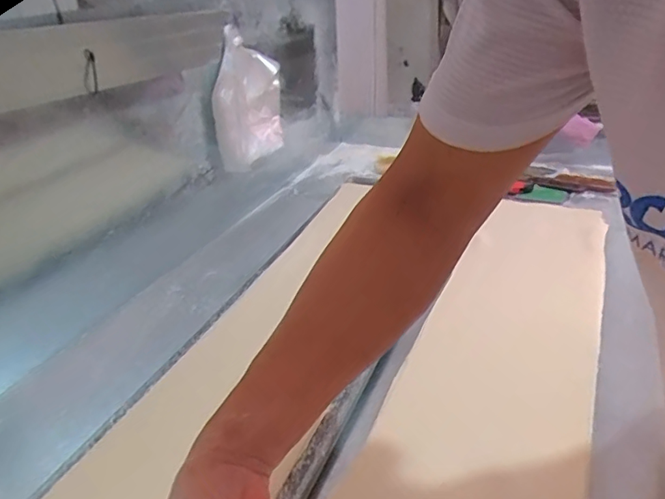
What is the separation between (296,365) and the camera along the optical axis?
15.58 inches

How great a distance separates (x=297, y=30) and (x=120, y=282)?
773mm

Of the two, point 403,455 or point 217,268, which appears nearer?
point 403,455

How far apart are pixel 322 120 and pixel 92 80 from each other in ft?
2.86

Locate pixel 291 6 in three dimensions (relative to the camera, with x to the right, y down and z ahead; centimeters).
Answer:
(-10.0, -59.1, 122.3)

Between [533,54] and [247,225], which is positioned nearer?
[533,54]

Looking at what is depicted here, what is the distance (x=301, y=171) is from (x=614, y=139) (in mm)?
1201

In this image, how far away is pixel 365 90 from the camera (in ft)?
5.73

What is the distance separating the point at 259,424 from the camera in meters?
0.38

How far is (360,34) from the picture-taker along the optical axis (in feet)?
5.42

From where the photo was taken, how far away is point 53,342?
1015mm

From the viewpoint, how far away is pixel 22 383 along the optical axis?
0.71 metres

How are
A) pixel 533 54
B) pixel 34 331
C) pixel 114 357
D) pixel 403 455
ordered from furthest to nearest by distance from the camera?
pixel 34 331 > pixel 114 357 > pixel 403 455 > pixel 533 54

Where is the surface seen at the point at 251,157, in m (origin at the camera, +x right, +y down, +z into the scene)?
(-0.172, -0.193, 1.057)

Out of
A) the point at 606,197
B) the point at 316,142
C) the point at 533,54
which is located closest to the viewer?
the point at 533,54

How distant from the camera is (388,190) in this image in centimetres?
40.0

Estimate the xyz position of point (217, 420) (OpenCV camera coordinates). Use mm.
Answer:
(-88, 132, 387)

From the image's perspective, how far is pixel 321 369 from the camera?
0.40 meters

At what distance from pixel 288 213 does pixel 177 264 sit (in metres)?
0.34

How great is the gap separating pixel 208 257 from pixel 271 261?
0.706 ft

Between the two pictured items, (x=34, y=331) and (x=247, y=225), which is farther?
(x=247, y=225)

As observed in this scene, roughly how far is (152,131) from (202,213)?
20.6cm

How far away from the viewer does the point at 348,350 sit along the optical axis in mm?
402
